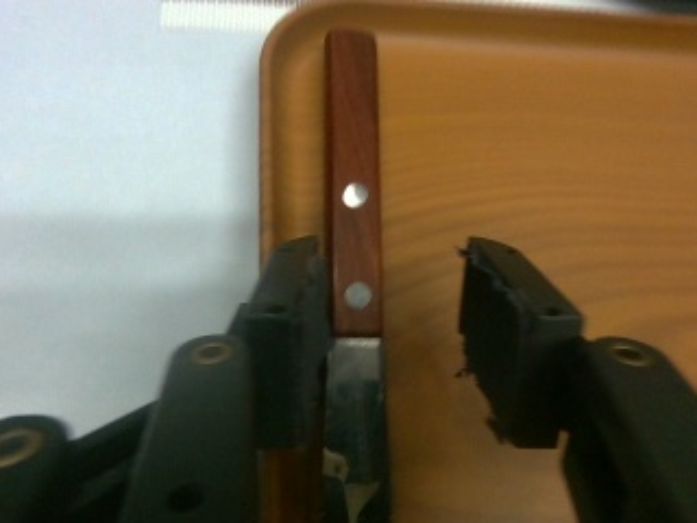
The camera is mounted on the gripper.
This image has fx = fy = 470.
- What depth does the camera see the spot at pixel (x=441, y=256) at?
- 13 cm
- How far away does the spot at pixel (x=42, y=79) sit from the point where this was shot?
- 14 cm
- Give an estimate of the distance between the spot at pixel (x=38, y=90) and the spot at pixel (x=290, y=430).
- 13 cm
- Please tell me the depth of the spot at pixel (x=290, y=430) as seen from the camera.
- 7 cm
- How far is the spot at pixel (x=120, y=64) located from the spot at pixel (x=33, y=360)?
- 9 cm
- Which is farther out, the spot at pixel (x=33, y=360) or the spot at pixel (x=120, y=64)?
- The spot at pixel (x=120, y=64)
